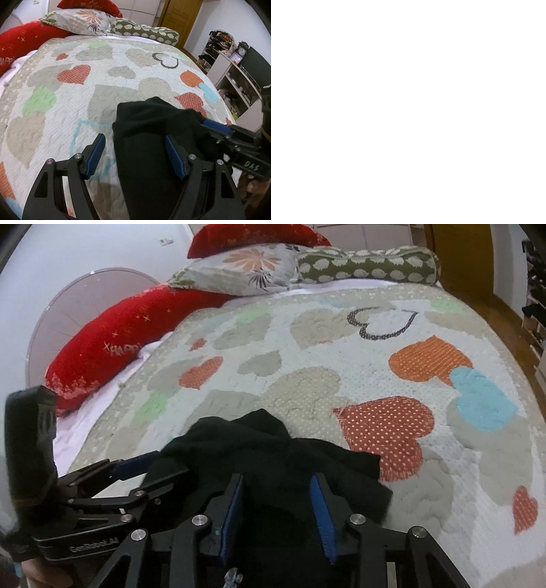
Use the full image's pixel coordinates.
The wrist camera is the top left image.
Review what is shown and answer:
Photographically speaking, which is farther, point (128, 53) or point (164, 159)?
point (128, 53)

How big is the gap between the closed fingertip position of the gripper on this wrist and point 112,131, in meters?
0.040

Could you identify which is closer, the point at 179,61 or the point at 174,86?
the point at 174,86

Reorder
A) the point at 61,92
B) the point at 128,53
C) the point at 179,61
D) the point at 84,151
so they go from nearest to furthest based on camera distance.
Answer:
1. the point at 84,151
2. the point at 61,92
3. the point at 128,53
4. the point at 179,61

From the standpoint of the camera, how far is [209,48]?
1427mm

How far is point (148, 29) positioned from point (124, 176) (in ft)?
2.193

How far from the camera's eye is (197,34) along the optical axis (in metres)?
1.858

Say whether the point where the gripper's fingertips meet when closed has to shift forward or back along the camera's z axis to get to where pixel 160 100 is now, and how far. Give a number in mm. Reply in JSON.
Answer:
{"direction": "forward", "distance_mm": 48}

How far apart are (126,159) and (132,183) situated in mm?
28

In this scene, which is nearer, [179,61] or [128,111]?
[128,111]

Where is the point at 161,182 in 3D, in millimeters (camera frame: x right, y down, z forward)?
(29, 73, 86)

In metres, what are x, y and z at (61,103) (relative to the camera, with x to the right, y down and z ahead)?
(-0.138, -0.015, 0.163)

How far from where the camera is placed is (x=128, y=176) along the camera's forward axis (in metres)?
0.091

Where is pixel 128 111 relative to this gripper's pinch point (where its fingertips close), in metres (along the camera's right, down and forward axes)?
(-0.008, -0.034, 0.012)

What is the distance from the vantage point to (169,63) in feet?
1.115

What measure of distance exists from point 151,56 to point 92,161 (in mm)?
378

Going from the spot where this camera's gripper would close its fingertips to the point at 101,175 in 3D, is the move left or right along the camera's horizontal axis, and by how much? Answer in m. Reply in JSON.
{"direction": "left", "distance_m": 0.043}

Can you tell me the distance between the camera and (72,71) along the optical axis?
0.732 ft

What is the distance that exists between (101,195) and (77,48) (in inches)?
16.22

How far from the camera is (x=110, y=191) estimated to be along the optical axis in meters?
0.102

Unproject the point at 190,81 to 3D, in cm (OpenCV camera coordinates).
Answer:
(18.2, -9.4, 29.4)

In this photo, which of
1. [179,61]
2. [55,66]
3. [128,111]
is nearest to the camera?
[128,111]

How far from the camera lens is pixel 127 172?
94mm

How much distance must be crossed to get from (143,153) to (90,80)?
19.0 centimetres

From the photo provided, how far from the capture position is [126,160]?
100 mm

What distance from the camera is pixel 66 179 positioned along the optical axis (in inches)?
3.72

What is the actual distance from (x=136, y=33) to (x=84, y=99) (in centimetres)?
52.1
